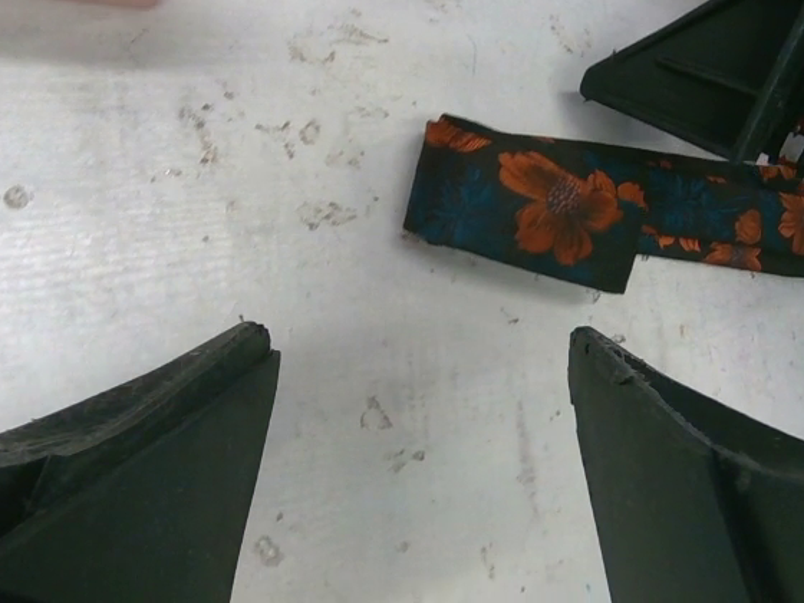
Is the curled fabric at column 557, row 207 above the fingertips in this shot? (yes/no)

yes

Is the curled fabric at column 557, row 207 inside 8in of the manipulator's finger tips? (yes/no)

yes

